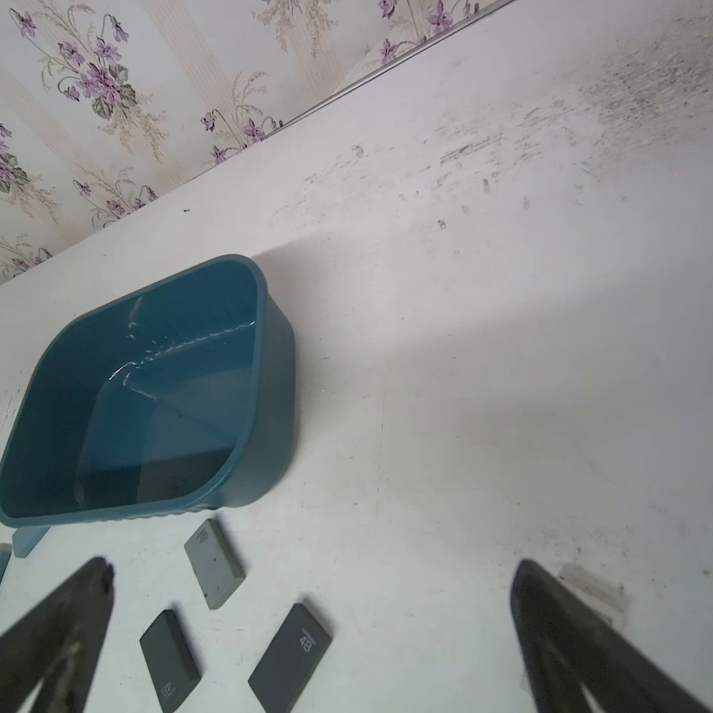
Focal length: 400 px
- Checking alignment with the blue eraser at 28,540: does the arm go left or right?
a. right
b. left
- b.
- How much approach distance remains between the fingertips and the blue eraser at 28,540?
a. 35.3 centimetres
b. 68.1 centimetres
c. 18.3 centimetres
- c.
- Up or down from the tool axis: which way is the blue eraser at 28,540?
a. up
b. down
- b.
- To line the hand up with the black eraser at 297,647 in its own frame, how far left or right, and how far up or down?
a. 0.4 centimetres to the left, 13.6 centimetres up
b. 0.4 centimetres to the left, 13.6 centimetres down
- b.
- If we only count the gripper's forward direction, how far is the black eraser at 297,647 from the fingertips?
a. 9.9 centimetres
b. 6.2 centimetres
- b.
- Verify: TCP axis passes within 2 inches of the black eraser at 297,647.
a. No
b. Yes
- a.
